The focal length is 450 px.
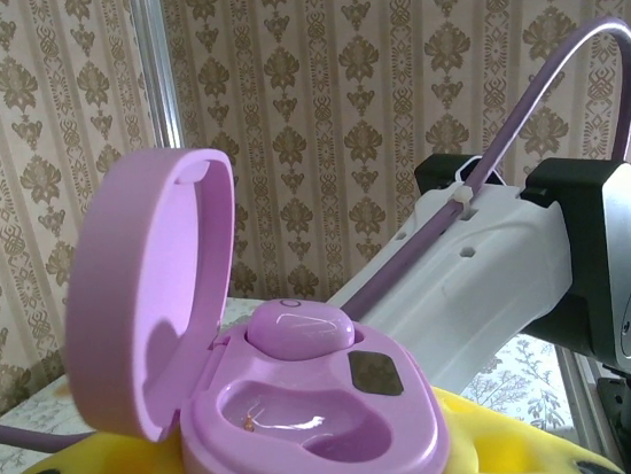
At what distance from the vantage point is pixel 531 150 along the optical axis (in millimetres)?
699

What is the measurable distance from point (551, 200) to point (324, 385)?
14.6 cm

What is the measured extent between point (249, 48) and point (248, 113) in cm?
11.1

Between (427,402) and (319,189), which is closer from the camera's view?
(427,402)

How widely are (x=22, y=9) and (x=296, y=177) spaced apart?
0.487 metres

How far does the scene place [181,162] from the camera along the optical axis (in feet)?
0.198

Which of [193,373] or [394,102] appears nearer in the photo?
[193,373]

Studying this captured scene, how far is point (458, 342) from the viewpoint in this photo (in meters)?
0.171

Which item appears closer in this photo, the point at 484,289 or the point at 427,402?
the point at 427,402

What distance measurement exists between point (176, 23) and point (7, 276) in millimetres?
537

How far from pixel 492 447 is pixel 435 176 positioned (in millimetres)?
169

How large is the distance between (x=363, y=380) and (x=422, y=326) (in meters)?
0.092

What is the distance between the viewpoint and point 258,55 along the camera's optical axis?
2.646 ft

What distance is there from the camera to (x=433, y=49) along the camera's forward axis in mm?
708

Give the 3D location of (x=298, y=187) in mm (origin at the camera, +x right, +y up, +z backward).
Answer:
(-32, 93, -853)

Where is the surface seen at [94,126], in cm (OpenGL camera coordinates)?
(-37.6, 18.7, -75.6)

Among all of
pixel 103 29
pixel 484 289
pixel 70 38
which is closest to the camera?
pixel 484 289

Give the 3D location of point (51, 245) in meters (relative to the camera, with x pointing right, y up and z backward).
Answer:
(-0.410, -0.012, -0.681)

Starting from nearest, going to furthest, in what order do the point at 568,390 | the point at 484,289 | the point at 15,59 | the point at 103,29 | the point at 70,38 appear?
1. the point at 484,289
2. the point at 568,390
3. the point at 15,59
4. the point at 70,38
5. the point at 103,29

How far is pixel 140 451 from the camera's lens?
0.064 m

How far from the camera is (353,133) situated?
2.583 ft

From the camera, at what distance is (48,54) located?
0.676 metres

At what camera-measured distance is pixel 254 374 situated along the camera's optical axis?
7.2cm
